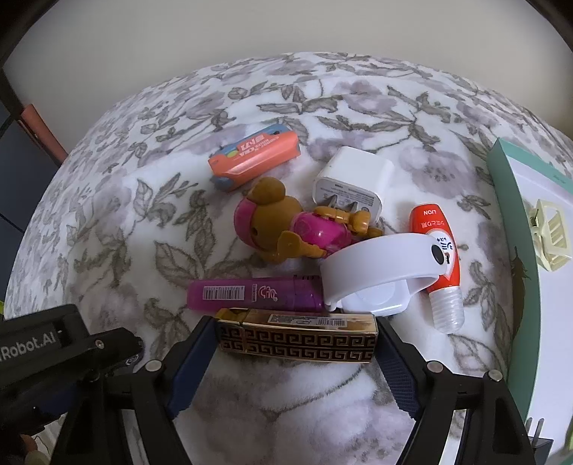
How far is the gold box at pixel (x=298, y=338) from me, looking through this camera in m? -> 0.098 m or so.
what's the real distance the gold box at pixel (x=298, y=338) to the point at (x=134, y=313)
Answer in m. -> Best guess: 0.127 m.
In terms of distance to the camera, which is greater: the point at (x=370, y=208) or the point at (x=198, y=248)? -> My answer is the point at (x=198, y=248).
Please tell me the depth of the point at (x=150, y=199) as seen from the camera. Answer in m. -> It's 0.192 m away.
From the camera's viewpoint, is the point at (x=134, y=313) closer in than the point at (x=348, y=63)? -> Yep
How distant is the point at (x=150, y=199) from the point at (x=348, y=63) in m? -> Around 0.331 m, point to point.
Farther one, the point at (x=375, y=321) or the point at (x=444, y=101)? -> That would be the point at (x=444, y=101).
Distance, the point at (x=375, y=321) to the point at (x=370, y=208) in m? -> About 0.061 m.
